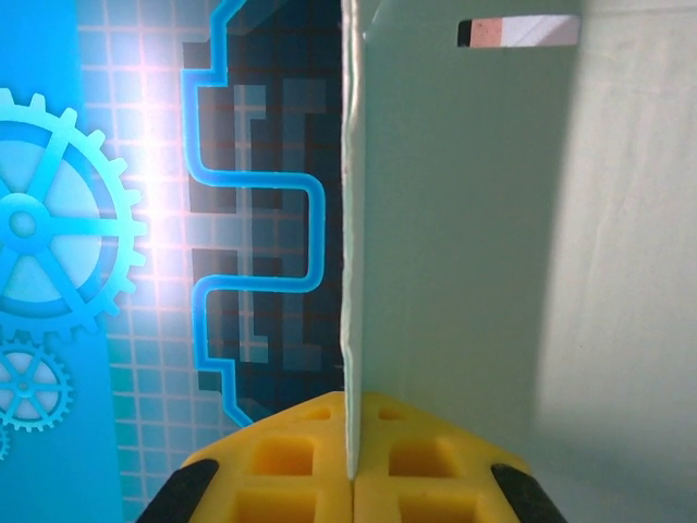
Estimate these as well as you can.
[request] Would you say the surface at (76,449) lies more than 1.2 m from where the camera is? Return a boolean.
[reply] False
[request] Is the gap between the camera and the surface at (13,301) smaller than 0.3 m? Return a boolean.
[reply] False
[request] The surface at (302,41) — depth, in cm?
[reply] 42.5 cm
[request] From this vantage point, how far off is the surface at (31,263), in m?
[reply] 0.492 m
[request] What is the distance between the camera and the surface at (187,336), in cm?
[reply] 50.2 cm
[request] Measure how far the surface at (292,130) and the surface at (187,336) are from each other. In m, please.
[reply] 0.268 m
